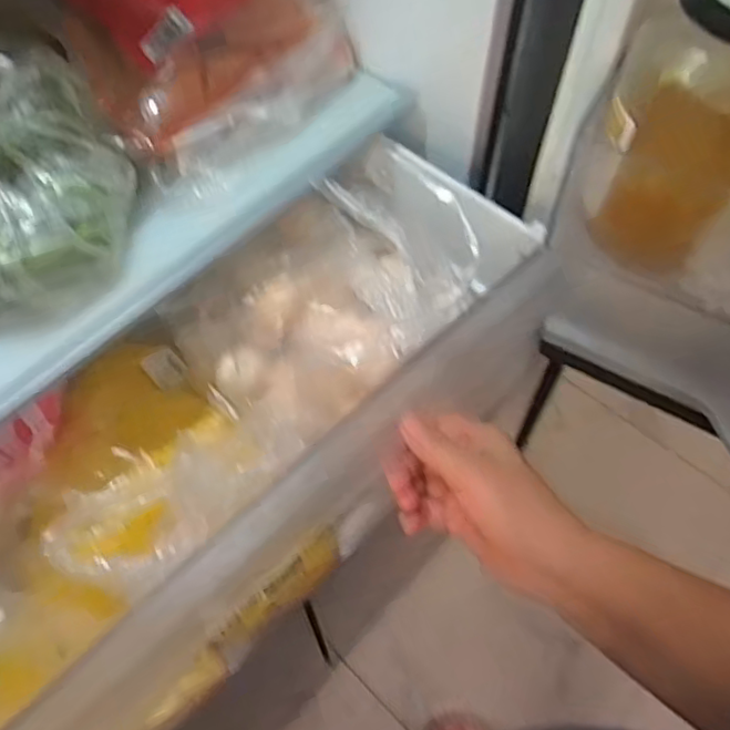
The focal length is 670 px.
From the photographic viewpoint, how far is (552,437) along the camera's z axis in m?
1.666

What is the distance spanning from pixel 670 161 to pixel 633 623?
23.9 centimetres

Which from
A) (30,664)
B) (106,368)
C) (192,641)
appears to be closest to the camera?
(192,641)

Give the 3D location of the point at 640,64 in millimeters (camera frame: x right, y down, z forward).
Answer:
(139, -153, 335)

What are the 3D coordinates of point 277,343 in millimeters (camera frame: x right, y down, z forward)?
(-69, -18, 509)

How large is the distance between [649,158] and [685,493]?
4.431 feet

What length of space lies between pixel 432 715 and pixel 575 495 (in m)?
0.630

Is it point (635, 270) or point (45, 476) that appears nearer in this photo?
point (635, 270)

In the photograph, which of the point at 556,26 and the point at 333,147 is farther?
the point at 333,147

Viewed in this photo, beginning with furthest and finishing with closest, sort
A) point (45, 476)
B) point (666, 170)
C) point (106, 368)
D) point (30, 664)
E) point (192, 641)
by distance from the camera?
point (106, 368)
point (45, 476)
point (30, 664)
point (192, 641)
point (666, 170)

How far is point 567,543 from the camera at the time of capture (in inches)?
14.92

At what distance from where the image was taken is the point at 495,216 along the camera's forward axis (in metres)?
0.515

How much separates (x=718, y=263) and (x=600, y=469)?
132.9cm

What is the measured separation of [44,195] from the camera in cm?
39.6

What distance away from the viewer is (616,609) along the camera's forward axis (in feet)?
1.232

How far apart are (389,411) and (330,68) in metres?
0.290

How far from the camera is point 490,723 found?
128.3cm

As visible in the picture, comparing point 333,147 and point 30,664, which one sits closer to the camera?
point 30,664

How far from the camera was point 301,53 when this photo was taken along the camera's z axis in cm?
49.0

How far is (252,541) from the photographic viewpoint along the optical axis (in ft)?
1.265

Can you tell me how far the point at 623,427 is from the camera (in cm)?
155.9

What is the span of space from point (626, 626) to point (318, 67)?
0.429 metres

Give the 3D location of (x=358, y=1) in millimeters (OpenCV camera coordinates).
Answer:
(-6, -288, 501)
